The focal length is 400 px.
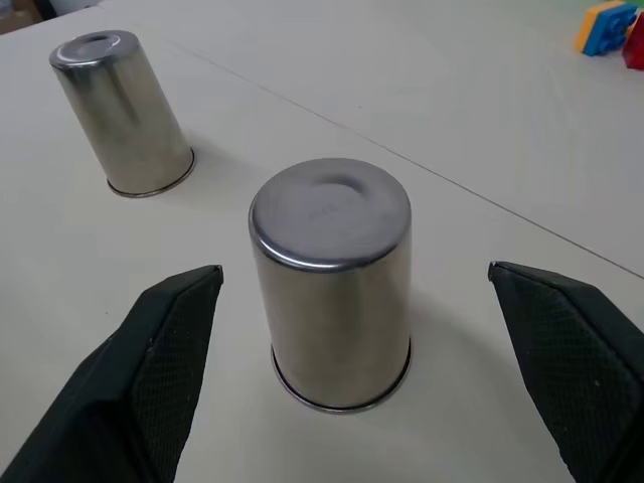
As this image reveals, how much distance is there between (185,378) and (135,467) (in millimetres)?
17

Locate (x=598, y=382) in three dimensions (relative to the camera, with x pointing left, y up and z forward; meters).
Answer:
(-0.046, -0.023, 0.064)

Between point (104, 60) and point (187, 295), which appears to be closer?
point (187, 295)

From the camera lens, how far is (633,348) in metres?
0.061

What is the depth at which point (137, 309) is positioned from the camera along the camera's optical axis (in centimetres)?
7.2

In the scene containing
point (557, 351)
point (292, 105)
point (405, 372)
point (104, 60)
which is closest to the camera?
point (557, 351)

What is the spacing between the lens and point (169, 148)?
9.98 inches

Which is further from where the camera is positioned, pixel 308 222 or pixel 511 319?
pixel 308 222

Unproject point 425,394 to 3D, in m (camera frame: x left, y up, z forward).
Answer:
(-0.042, -0.060, 0.154)

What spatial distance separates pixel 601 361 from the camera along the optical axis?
0.063 meters

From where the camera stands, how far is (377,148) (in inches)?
10.82

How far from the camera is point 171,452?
0.068m

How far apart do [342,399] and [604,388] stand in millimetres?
103

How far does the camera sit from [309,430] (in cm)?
14.8

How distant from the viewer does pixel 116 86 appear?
0.698ft

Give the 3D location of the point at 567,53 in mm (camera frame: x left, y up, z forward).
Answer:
(-225, 168, 353)

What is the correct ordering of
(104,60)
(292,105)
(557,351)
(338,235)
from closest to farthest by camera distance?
(557,351)
(338,235)
(104,60)
(292,105)

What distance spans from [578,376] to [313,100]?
0.297 m

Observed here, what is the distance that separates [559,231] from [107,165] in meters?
0.266

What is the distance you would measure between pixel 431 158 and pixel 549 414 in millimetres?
209

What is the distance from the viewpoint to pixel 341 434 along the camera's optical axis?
0.147 metres

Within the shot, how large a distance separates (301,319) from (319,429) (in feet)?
0.172

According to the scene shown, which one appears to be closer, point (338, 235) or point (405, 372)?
point (338, 235)
